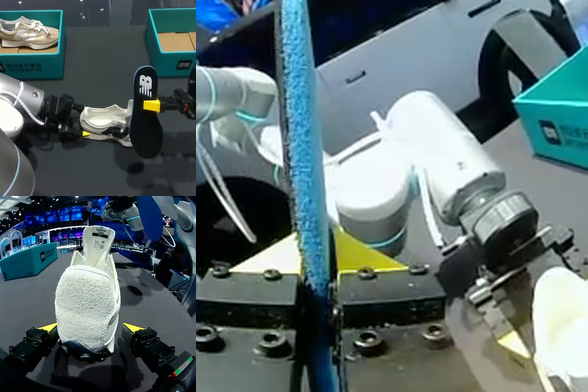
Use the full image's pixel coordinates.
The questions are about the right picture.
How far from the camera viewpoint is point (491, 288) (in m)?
0.39

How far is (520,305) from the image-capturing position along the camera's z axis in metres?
0.36

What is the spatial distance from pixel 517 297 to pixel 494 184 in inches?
5.34

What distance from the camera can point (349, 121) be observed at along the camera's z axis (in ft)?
8.57

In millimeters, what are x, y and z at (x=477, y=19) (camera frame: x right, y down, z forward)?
(713, -1312, 2594)

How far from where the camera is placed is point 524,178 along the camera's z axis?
76.1 cm

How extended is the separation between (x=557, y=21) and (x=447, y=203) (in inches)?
122.19

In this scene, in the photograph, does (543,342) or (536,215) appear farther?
(536,215)

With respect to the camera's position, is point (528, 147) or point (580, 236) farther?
point (528, 147)

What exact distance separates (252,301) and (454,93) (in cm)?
279.6

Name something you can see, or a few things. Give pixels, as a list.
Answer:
- insole (308, 136)

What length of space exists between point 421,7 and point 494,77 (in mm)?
792

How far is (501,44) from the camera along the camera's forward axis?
8.737 feet

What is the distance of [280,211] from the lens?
262.3 centimetres

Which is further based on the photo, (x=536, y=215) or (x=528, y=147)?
(x=528, y=147)

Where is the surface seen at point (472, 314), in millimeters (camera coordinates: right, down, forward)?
(119, 174, 508)

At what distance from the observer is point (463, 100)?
274.2 centimetres

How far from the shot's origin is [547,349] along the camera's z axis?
0.948ft
